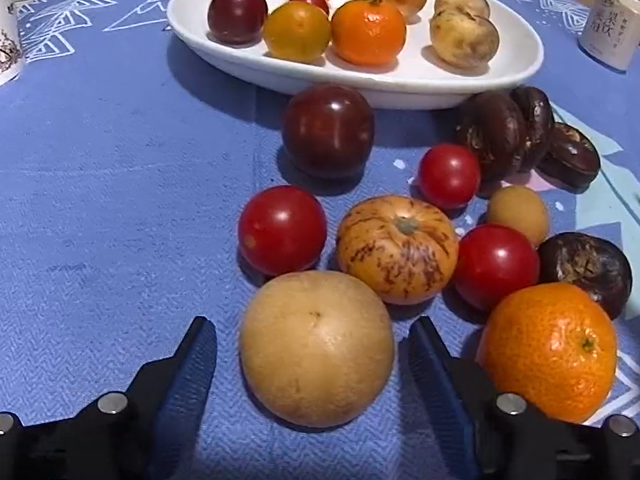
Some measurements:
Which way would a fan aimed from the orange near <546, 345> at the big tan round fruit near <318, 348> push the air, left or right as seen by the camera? left
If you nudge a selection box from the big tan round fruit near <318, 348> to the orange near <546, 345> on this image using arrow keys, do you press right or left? right
